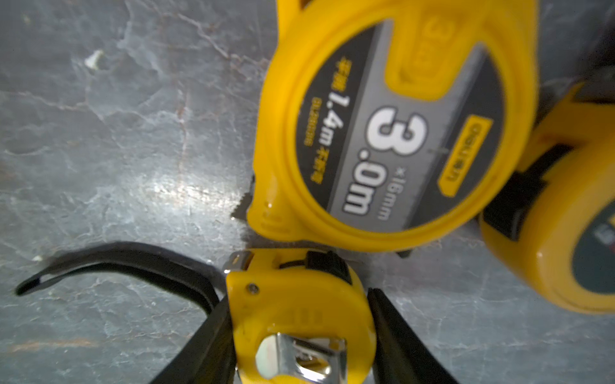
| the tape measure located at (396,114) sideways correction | Right: 1.8 cm. |
